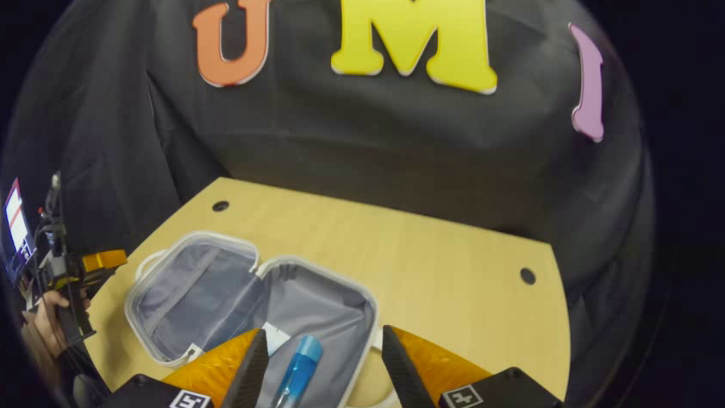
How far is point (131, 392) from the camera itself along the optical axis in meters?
0.045

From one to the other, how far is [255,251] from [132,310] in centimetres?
26.4

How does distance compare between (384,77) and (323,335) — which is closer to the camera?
(323,335)

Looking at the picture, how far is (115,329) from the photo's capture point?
1.031 feet

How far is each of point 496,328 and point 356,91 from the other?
594 millimetres

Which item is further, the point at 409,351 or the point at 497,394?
the point at 409,351

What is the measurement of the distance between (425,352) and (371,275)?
0.429m

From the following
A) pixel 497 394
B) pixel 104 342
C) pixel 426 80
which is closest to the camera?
pixel 497 394

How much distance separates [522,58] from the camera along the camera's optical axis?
44.0 cm

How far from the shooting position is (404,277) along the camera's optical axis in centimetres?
53.0

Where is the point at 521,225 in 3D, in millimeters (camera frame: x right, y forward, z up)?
(425, 669, -50)

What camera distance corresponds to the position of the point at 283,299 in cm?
41.2

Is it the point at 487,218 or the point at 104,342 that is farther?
the point at 487,218

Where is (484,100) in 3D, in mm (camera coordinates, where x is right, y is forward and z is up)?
(261, 519, 249)

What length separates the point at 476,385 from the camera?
0.233 ft

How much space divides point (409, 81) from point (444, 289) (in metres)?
0.469

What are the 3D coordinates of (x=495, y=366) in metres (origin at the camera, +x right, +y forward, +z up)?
(0.236, 0.358, -0.289)

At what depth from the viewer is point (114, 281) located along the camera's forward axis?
1.338 ft

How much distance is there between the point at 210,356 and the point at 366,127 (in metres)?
0.597

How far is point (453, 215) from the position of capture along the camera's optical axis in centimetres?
70.5

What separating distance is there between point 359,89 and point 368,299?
0.470 meters

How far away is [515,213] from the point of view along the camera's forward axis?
655 millimetres

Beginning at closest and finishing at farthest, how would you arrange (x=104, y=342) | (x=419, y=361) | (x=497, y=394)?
(x=497, y=394) → (x=419, y=361) → (x=104, y=342)
